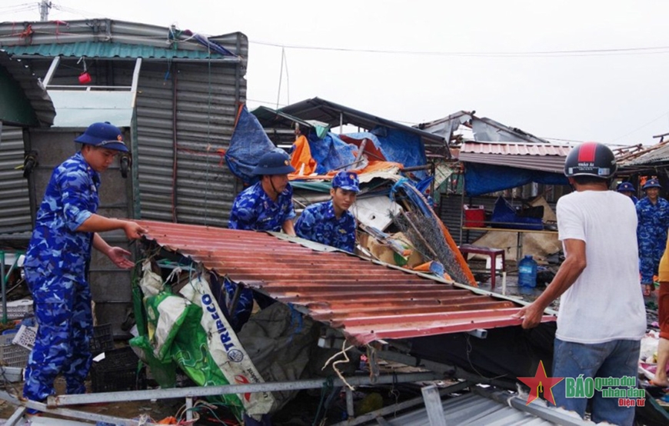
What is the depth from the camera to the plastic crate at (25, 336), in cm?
507.8
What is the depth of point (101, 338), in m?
5.26
